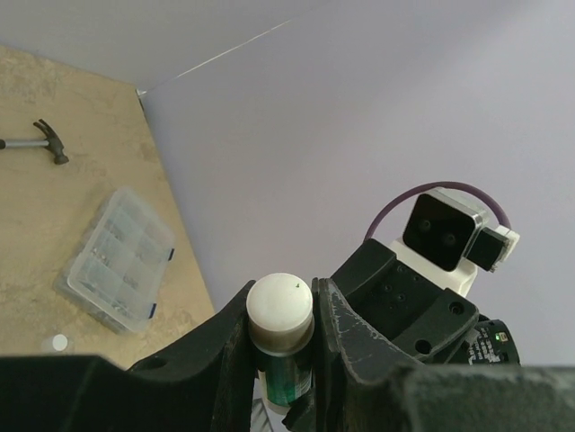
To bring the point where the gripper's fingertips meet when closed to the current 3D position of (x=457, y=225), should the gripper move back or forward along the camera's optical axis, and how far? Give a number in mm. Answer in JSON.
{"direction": "forward", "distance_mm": 80}

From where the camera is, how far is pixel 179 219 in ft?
2.729

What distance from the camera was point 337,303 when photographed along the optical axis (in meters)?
0.110

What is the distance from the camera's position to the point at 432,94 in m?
0.698

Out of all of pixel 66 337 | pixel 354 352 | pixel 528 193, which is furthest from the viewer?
pixel 528 193

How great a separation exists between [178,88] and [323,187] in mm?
393

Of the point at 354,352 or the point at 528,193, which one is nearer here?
the point at 354,352

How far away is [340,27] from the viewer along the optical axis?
742mm

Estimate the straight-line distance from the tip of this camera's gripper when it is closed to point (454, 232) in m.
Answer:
0.130

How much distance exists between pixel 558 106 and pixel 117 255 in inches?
30.04

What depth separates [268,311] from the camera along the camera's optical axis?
10.4 cm

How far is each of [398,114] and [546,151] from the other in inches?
10.53

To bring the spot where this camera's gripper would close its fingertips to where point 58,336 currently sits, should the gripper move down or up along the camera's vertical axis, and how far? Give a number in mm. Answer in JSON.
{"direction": "down", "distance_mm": 120}

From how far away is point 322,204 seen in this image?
784 mm

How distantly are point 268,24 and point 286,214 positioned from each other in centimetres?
38.0

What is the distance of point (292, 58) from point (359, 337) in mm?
774

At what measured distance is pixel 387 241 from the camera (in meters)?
0.748

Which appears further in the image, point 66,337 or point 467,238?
point 66,337

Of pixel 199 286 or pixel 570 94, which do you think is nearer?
pixel 570 94

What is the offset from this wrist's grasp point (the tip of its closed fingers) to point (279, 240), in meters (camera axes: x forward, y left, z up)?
(0.671, 0.017, -0.027)

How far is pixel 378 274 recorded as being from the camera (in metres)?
0.227

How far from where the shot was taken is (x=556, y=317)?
0.663 meters

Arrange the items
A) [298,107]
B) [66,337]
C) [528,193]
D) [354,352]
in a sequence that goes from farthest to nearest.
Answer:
[298,107], [528,193], [66,337], [354,352]

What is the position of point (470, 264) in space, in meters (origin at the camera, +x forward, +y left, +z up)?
(0.234, -0.115, -0.030)

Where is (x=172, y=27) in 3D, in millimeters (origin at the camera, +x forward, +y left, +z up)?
(682, 197, 326)

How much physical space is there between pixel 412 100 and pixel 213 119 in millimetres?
416

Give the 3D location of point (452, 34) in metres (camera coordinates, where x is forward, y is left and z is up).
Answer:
(0.677, -0.298, 0.327)
